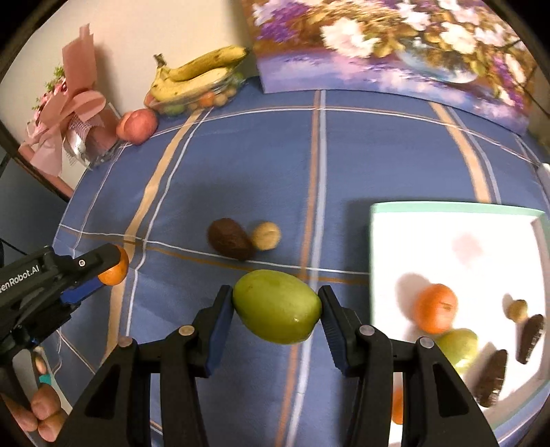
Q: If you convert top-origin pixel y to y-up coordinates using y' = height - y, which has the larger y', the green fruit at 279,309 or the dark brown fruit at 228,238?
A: the dark brown fruit
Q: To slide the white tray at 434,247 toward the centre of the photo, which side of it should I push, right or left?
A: right
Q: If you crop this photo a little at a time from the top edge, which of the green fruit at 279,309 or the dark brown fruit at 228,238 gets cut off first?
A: the dark brown fruit
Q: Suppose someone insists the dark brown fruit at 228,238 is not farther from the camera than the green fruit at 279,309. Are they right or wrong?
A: wrong
